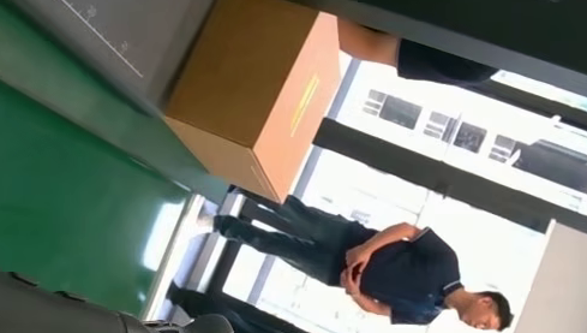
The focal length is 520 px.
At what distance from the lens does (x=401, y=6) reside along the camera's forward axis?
0.45 m

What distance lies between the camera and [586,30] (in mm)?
417

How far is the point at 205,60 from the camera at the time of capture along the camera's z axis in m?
0.52

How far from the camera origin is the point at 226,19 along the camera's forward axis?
517mm

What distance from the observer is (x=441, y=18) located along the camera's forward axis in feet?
1.44

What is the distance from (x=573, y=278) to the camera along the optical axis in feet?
7.44

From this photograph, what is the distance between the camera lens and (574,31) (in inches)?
16.48

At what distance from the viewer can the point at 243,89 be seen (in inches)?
20.30

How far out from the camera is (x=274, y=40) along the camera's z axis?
518 millimetres
